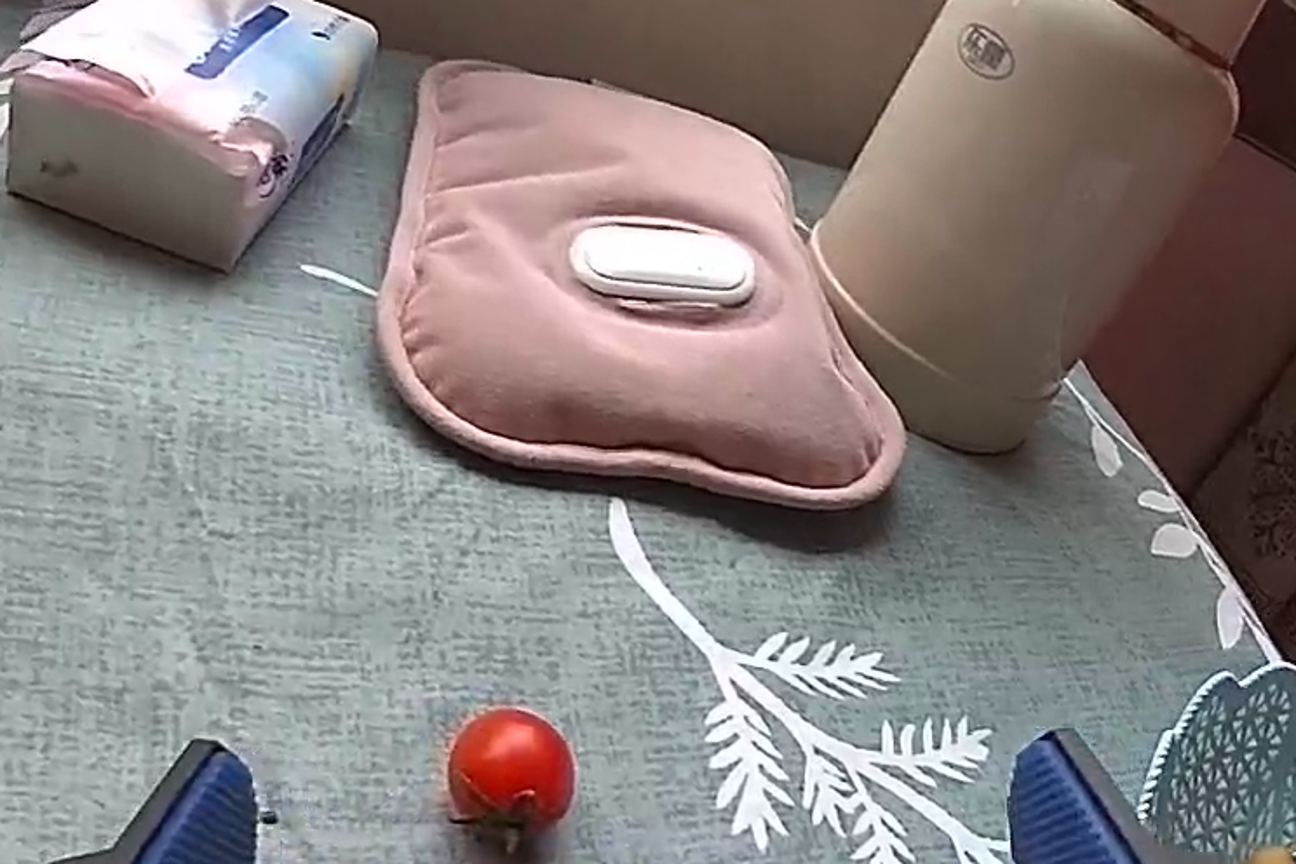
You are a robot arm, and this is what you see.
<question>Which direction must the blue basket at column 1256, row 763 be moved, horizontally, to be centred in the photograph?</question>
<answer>left</answer>
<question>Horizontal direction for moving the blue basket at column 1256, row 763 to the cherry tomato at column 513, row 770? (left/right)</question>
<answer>left</answer>
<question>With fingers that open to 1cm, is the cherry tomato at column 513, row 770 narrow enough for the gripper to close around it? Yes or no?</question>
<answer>no</answer>
